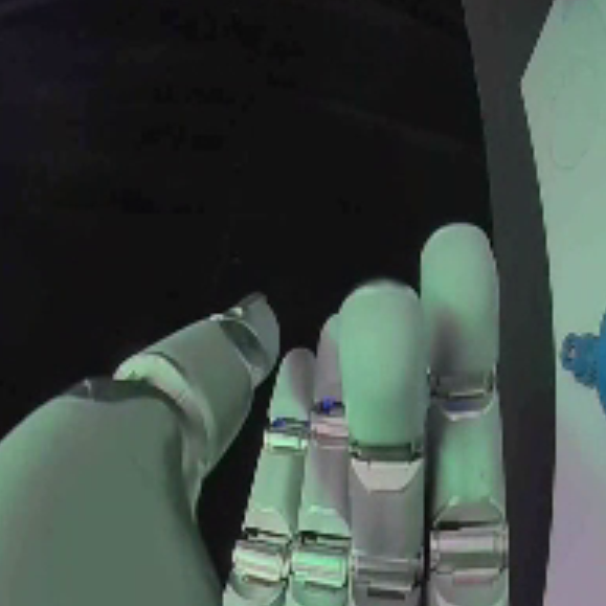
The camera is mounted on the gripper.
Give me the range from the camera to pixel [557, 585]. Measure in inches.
Approximately 7.9 in
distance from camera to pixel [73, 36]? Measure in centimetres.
Approximately 91.9 cm
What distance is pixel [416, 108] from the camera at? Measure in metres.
Approximately 0.852 m
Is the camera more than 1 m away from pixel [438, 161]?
No
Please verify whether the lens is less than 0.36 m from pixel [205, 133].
No
